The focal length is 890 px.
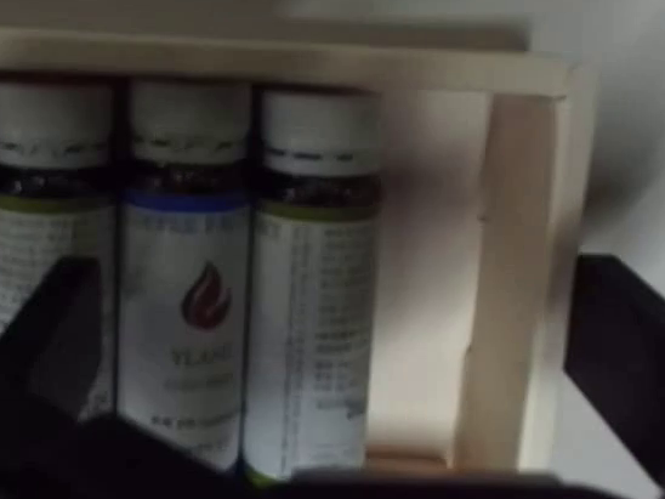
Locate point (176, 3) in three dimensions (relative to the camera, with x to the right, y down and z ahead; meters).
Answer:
(-0.029, -0.046, 0.162)

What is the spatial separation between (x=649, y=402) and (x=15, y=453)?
9.4cm

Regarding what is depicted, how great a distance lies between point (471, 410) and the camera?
186mm

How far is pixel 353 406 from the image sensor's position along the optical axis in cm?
16.6

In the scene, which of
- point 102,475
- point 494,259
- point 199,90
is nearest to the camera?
point 102,475

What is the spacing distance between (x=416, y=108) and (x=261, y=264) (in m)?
0.043

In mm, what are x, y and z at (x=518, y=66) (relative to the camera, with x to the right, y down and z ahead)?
(29, -30, 151)

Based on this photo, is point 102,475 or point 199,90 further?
point 199,90

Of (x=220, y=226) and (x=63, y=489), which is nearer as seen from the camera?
(x=63, y=489)

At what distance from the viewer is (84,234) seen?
145mm

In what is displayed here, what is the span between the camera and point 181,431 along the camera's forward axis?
0.158m

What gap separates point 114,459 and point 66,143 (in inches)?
2.70

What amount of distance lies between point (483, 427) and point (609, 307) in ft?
0.126

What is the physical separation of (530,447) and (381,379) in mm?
31

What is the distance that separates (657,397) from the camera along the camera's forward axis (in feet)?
0.474

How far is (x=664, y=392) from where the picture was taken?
14.3cm

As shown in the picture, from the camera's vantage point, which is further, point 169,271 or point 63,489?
point 169,271

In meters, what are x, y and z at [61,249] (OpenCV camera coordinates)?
(-0.045, 0.000, 0.144)

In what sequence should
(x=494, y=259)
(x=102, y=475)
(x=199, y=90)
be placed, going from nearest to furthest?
(x=102, y=475), (x=199, y=90), (x=494, y=259)

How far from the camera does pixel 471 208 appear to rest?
18.0 cm

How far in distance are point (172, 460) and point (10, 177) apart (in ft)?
0.235

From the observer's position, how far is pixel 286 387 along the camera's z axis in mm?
161

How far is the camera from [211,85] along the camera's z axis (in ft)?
0.476
